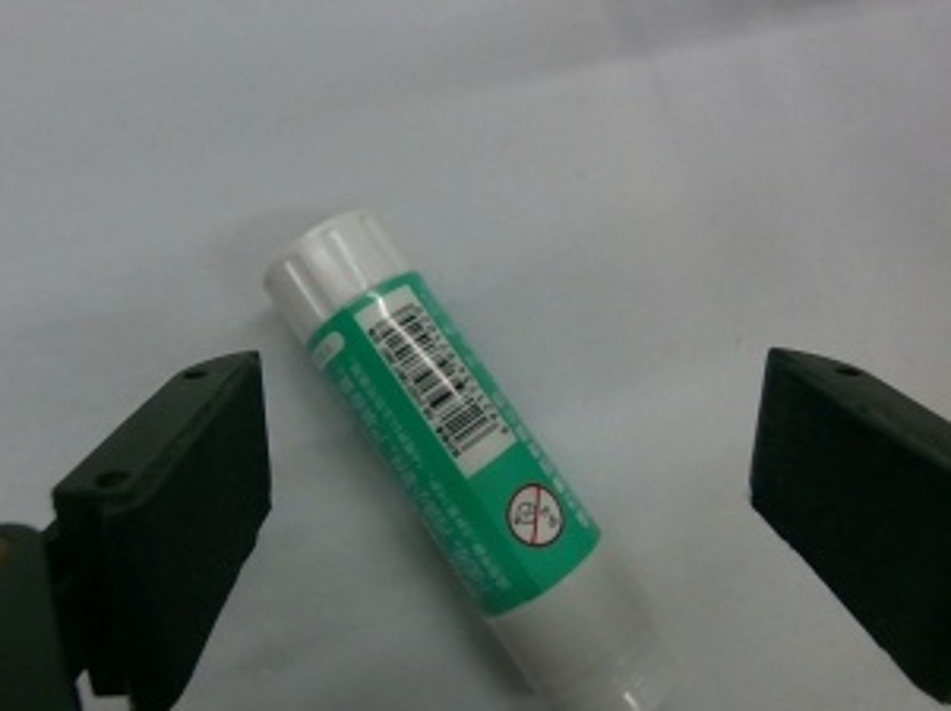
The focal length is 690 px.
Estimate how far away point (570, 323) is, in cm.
14.5
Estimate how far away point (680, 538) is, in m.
0.138
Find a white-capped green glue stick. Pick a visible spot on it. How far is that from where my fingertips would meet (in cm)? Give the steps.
Where the fingertips would meet: pixel (516, 387), depth ≈ 11.4 cm
White-capped green glue stick: pixel (516, 535), depth ≈ 10.9 cm
Forward = object depth − fingertip depth = 10.9 − 11.4 = -0.5 cm
Right of the fingertips ≈ 0.0 cm
Down from the fingertips ≈ 2.3 cm
Total distance = √(forward² + right² + down²) = √((-0.5)² + 0.0² + 2.3²) = 2.4 cm
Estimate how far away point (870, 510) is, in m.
0.077
